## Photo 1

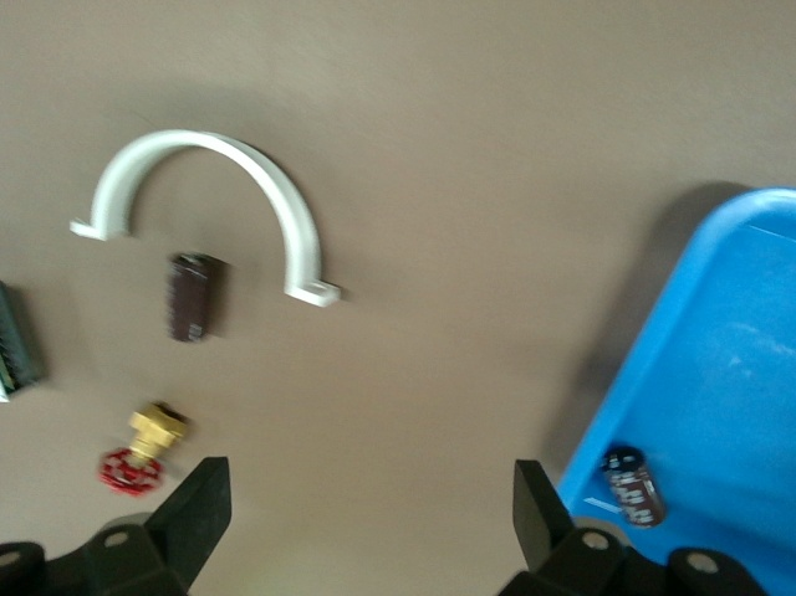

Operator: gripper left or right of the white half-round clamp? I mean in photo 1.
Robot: right
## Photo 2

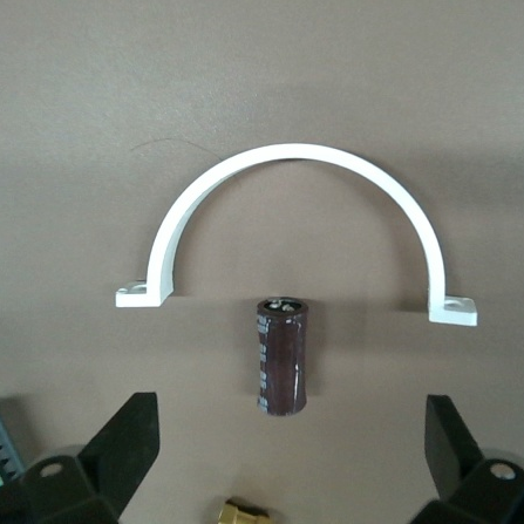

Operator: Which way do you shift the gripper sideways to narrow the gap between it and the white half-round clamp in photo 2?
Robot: left
